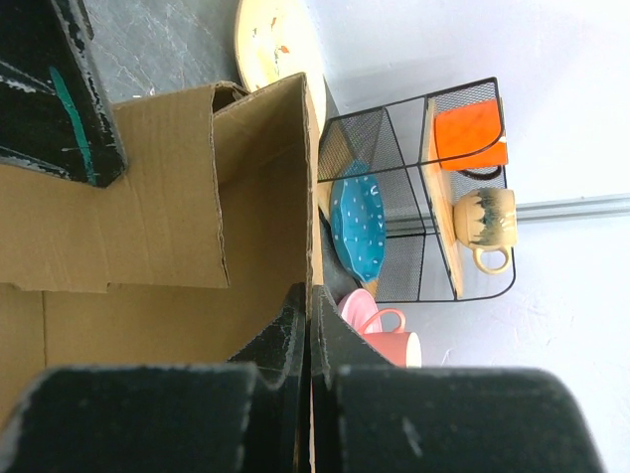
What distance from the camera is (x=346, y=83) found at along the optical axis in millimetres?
662

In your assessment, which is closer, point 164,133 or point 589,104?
point 164,133

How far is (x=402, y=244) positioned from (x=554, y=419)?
2.511 feet

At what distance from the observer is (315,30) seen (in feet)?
1.98

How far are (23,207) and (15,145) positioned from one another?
0.185 ft

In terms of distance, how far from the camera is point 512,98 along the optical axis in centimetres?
61.1

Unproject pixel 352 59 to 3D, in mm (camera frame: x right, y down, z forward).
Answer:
(60, -286, 625)

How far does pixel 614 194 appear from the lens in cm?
69.5

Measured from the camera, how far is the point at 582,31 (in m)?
0.52

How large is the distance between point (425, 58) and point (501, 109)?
174 mm

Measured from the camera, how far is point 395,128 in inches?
26.71

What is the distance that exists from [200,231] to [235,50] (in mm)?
362

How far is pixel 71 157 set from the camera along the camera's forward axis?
0.353 ft

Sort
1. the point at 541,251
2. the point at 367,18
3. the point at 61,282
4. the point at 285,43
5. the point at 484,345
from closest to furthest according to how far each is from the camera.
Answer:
the point at 61,282
the point at 285,43
the point at 367,18
the point at 484,345
the point at 541,251

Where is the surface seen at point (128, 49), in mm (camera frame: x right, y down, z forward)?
(-144, -145, 297)

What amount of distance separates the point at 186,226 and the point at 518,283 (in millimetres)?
692

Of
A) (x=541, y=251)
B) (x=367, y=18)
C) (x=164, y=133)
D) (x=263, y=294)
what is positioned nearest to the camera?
(x=164, y=133)

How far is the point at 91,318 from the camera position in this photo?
199 millimetres

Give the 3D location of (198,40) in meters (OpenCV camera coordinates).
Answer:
(-0.111, -0.187, 0.367)

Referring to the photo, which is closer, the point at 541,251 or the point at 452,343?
the point at 452,343

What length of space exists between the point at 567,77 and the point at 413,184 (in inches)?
11.63

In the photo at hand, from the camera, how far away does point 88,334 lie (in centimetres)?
20.0

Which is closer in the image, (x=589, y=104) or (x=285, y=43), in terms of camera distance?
(x=285, y=43)
